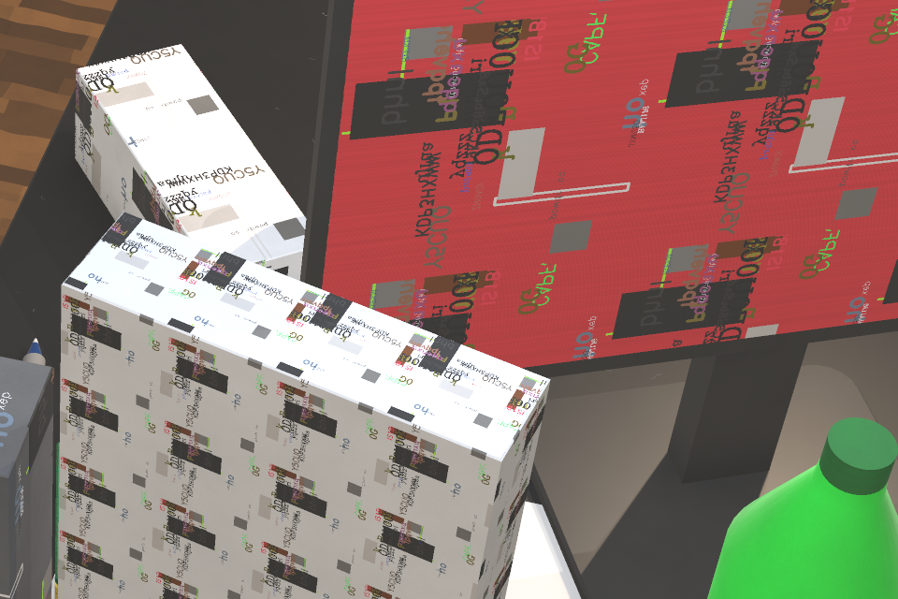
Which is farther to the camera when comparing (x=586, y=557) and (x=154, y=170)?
(x=154, y=170)

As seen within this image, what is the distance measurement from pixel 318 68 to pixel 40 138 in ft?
4.432

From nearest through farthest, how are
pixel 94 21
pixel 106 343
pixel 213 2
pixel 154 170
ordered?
pixel 106 343
pixel 154 170
pixel 213 2
pixel 94 21

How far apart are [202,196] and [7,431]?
0.351 meters

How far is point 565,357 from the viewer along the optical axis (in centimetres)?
129.5

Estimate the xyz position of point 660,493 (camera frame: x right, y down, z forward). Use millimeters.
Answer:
(122, 111, 1411)

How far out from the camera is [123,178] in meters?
1.501

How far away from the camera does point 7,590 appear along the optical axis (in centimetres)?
116.5

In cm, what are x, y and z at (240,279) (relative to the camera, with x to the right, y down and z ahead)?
(-8.9, -0.9, 104.8)

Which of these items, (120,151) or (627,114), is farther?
(120,151)

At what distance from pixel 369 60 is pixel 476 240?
13.8 centimetres

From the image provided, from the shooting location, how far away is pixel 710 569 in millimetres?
1374

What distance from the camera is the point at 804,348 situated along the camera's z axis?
1.364m

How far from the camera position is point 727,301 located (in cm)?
130.1

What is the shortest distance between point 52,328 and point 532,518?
31.0cm

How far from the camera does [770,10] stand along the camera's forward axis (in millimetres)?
1163

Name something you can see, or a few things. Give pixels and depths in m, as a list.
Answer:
- box (181, 159): 1.475 m

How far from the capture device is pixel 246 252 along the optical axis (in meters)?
1.423
